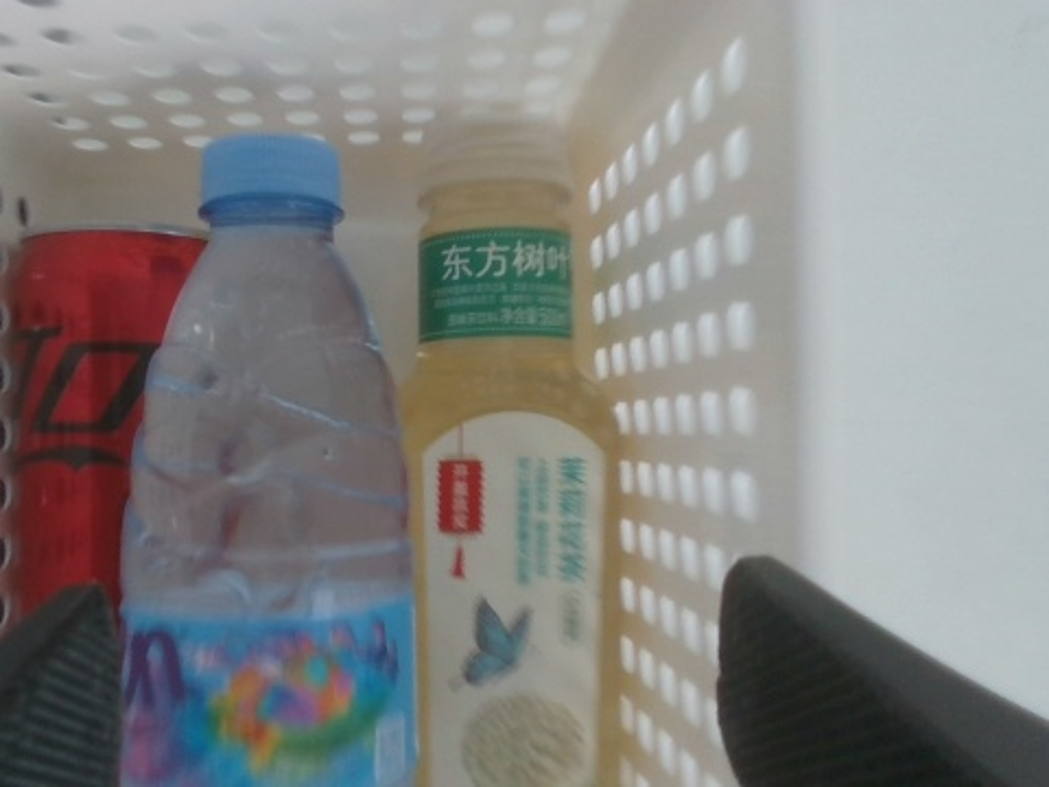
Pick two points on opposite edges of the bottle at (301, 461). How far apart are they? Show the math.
Real span ≈ 6.0 cm
Edges: (134, 461), (403, 461)
Span in pixels = 403 - 134 = 269 px
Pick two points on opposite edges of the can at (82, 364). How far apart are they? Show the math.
Real span ≈ 10.6 cm
Edges: (24, 610), (116, 226)
Span in pixels = √((116 - 24)² + (610 - 226)²) = 395 px
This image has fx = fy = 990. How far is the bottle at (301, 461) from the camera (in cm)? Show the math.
Depth = focal length × real span / span in pixels = 990 × 6.0 / 269 = 22.1 cm
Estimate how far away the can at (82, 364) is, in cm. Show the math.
Depth = focal length × real span / span in pixels = 990 × 10.6 / 395 = 26.6 cm
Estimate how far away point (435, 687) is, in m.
0.235
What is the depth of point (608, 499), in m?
0.243
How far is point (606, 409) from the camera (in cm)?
25.0
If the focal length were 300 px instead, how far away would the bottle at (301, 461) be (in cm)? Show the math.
Depth = focal length × real span / span in pixels = 300 × 6.0 / 269 = 6.7 cm
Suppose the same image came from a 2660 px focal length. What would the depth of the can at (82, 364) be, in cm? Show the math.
Depth = focal length × real span / span in pixels = 2660 × 10.6 / 395 = 71.4 cm
